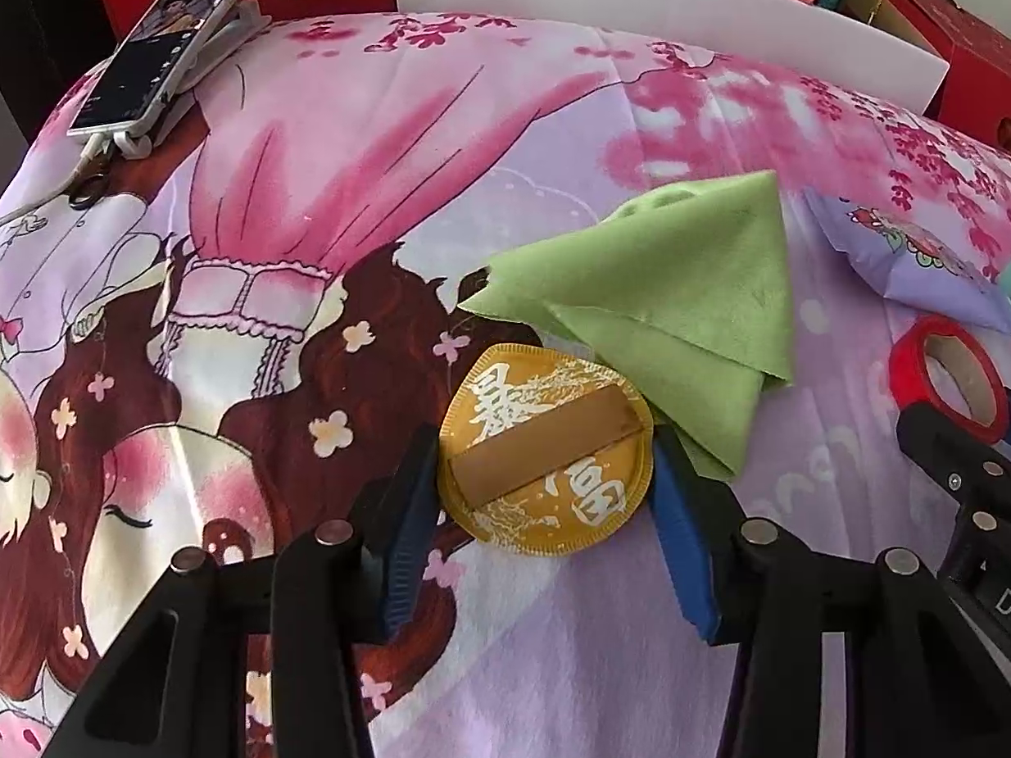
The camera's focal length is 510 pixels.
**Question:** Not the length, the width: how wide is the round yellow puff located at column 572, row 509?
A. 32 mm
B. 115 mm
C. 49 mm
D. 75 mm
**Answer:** C.

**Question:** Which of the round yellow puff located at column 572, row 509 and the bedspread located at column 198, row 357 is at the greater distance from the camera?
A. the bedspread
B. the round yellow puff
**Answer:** A.

